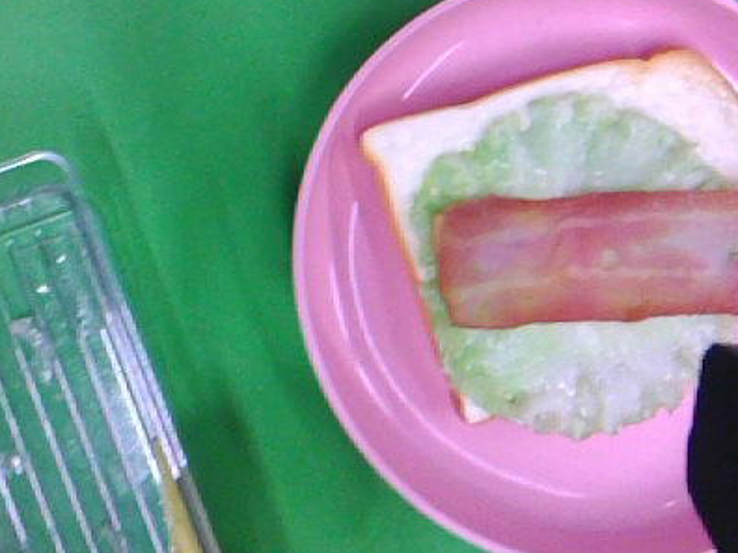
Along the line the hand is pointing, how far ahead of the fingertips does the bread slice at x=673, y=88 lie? 8.3 inches
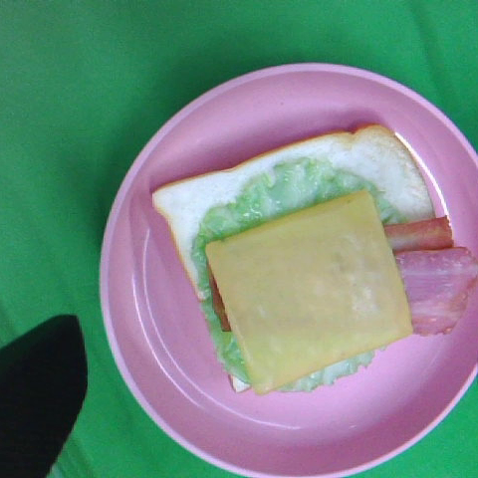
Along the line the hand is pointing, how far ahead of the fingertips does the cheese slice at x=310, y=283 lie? 4.6 inches
